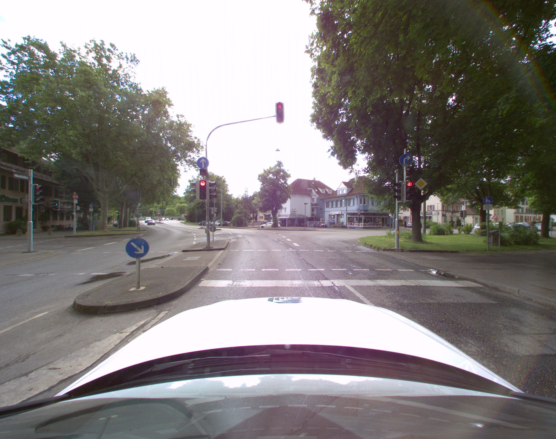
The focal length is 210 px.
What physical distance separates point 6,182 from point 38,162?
795cm

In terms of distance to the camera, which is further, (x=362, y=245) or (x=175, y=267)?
(x=362, y=245)

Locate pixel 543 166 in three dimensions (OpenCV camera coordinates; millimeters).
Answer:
(17048, -3361, 13535)

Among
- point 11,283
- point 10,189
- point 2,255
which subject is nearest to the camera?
point 11,283

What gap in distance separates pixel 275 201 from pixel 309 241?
24.2 metres

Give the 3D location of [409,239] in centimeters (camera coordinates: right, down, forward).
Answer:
(925, 154, 1512)

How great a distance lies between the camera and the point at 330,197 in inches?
2053

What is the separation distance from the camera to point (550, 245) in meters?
13.1

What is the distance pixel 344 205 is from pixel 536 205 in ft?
102

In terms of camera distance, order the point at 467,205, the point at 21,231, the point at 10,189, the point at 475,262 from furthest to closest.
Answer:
the point at 467,205 > the point at 10,189 > the point at 21,231 > the point at 475,262

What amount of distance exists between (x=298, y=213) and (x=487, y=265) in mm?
50575

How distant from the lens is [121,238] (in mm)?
19309

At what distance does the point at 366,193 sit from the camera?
1499 centimetres

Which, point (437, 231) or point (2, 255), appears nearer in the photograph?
point (2, 255)

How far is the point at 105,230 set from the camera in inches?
894

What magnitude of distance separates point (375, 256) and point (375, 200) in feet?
34.1

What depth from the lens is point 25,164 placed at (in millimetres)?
24837

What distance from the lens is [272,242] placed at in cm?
1394

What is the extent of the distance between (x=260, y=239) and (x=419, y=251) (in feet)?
33.7

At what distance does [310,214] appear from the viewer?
58.4m

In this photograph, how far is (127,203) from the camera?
130 ft

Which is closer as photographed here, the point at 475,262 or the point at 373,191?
the point at 475,262

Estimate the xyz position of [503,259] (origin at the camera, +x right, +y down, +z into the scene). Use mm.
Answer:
(9199, 1683, 8620)
